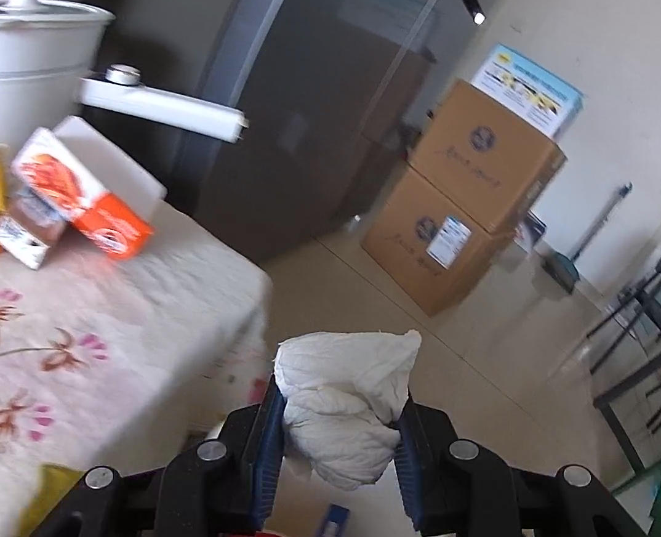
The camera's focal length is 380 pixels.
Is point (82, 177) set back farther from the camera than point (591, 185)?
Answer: Nope.
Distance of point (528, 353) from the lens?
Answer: The depth at point (528, 353) is 1190 millimetres.
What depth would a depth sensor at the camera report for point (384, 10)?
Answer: By my estimate, point (384, 10) is 542 millimetres from the camera.
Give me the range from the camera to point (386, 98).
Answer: The estimated depth of point (386, 98) from the camera is 805 millimetres.
